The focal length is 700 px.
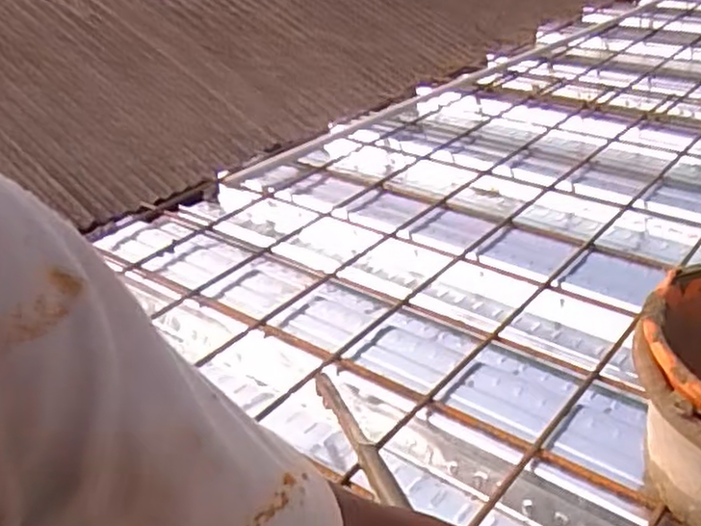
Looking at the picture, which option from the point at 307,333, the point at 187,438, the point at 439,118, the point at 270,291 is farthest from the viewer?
the point at 439,118

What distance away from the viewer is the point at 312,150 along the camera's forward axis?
153.5 centimetres

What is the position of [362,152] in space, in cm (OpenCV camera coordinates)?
(3.3, -23.8, 153.1)

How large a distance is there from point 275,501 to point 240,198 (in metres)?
1.233

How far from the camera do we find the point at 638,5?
7.556 ft

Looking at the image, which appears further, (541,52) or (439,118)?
(541,52)

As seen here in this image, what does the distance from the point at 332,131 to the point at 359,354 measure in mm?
770

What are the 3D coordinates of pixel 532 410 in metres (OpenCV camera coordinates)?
(0.215, 0.175, 0.796)

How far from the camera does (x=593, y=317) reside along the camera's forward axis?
38.56 inches

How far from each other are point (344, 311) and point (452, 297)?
7.35 inches

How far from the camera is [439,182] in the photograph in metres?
1.412

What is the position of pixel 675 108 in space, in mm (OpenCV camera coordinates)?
(757, -362, 1544)

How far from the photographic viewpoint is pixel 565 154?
1.403m

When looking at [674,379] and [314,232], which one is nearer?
[674,379]

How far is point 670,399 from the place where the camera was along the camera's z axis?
21.11 inches

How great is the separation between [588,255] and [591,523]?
48.3cm

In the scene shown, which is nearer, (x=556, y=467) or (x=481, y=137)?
(x=556, y=467)

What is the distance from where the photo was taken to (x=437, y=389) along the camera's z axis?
834mm

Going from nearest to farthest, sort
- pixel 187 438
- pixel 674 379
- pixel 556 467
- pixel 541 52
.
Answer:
pixel 187 438
pixel 674 379
pixel 556 467
pixel 541 52

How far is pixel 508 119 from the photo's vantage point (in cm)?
156.7

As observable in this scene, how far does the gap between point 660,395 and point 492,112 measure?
1175mm

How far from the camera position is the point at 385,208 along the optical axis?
1.277 metres

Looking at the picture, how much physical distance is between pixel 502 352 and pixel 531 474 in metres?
0.245
